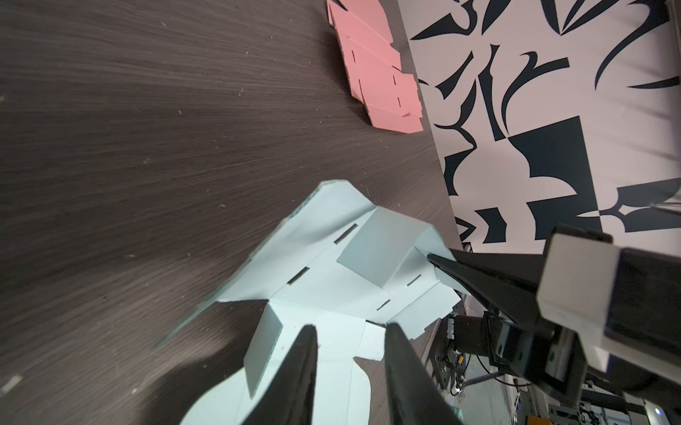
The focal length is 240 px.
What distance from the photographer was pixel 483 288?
0.556ft

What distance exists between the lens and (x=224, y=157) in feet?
0.637

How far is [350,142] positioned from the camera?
1.103ft

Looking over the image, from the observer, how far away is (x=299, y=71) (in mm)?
279

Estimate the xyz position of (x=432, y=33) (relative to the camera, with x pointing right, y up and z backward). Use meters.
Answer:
(0.222, 0.423, -0.635)

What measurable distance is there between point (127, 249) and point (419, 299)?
28.4 centimetres

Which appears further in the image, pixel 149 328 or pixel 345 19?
pixel 345 19

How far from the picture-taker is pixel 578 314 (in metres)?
0.089

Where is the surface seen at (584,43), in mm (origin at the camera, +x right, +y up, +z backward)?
(484, 306, -487)

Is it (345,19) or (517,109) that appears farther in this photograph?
(517,109)

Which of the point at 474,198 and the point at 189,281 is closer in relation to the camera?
the point at 189,281

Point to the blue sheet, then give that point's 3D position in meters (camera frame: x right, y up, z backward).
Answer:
(332, 280), at (-0.014, -0.060, -0.196)

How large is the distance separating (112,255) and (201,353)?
0.080m

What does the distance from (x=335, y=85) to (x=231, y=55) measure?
148 millimetres

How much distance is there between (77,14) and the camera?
5.55 inches

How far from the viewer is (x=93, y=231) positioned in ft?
0.431

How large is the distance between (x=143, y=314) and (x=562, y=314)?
8.39 inches

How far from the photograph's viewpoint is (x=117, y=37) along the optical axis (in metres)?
0.154
